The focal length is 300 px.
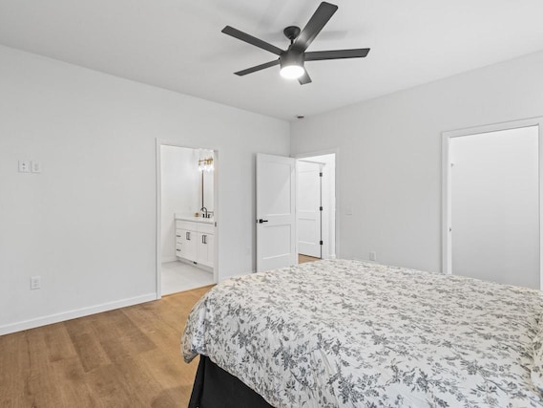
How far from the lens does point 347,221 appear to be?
440cm

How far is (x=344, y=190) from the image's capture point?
4431mm

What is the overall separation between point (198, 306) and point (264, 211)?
3.04 meters

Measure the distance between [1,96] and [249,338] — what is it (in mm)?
3129

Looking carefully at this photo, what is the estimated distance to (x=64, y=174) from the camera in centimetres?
302

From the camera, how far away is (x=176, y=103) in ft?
12.7

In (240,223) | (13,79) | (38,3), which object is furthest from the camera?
(240,223)

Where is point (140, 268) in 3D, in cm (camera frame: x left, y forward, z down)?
(156, 356, 77)

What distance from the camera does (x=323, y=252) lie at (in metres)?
6.13

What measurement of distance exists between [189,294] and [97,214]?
148 centimetres

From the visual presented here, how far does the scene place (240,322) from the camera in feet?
4.74

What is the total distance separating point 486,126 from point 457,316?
263cm

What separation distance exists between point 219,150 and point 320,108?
162 centimetres

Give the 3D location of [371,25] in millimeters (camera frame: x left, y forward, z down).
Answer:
(-788, 2379, -1407)

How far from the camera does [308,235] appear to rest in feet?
20.8

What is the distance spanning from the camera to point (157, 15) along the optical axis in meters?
2.25

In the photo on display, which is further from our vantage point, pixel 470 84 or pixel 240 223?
pixel 240 223

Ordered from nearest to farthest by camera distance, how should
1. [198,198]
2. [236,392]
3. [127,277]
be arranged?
[236,392], [127,277], [198,198]

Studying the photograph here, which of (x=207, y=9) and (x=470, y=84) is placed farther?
(x=470, y=84)

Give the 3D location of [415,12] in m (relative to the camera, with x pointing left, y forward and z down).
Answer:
(-1.06, 2.23, -1.41)

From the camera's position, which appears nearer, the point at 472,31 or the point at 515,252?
the point at 472,31

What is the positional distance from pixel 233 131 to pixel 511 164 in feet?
12.4

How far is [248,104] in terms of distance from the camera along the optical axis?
4.35 m
